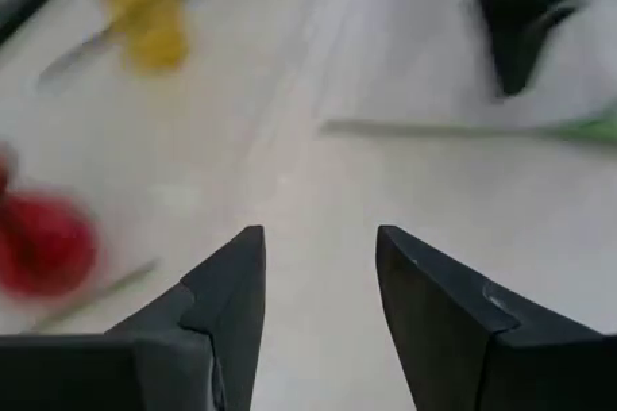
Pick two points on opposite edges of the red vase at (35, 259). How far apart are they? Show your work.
Real size ≈ 6.7 cm
Opposite edges: (35, 192), (35, 300)
Size in the image = 300 - 192 = 108 px
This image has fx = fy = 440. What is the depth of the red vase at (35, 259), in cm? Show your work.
Distance = focal length × real size / size in the image = 440 × 6.7 / 108 = 27.3 cm
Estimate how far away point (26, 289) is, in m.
0.26
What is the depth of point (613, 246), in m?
0.31
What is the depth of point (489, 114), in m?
0.38
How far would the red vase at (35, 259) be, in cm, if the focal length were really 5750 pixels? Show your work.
Distance = focal length × real size / size in the image = 5750 × 6.7 / 108 = 356.7 cm
